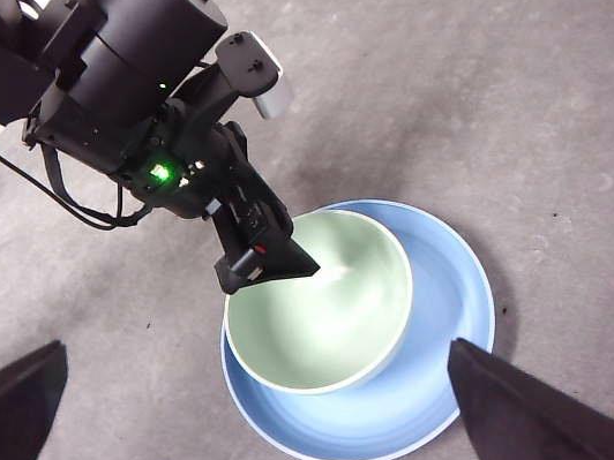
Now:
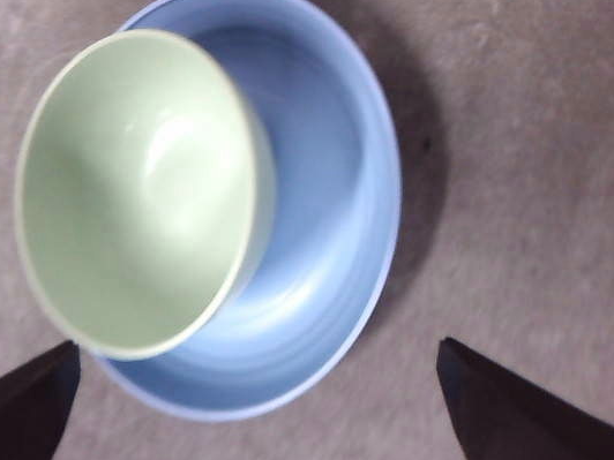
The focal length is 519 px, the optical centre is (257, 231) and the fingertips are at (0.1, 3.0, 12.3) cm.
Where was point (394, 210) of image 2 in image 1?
[489, 341]
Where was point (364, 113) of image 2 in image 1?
[467, 287]
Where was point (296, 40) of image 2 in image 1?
[429, 242]
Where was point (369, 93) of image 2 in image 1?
[476, 271]
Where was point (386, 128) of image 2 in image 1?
[485, 294]
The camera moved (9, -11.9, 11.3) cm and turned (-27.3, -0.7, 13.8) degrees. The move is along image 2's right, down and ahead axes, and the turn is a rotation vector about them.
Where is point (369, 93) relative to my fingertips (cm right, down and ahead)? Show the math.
In image 1: (476, 271)
Lens distortion: small
Without the rotation = (476, 271) rotated by (27.3, 0.7, -13.8) degrees = (479, -50)
Parallax in y = -50 - 93 = -143 px
Pixels from centre = -50 - 231 = -281 px
Depth = (focal length * move down - pixels from centre * move ahead) / parallax = (519 * (-11.9) - (-281) * 11.3) / (-143) = (-6176.1 - (-3175.3)) / (-143) = -3000.8 / (-143) = 21.0 cm
Right of the camera = (x - centre x) * depth / focal length = (369 - 257) * 21.0 / 519 = 4.5 cm
Down from the camera = (y - centre y) * depth / focal length = (93 - 231) * 21.0 / 519 = -5.6 cm
From the fingertips = (right, down, depth) - fingertips = (4.5, -5.6, 21.0) - (0.1, 3.0, 12.3) = (4.4, -8.6, 8.7) cm
If I closed now, would that point be between the fingertips? no
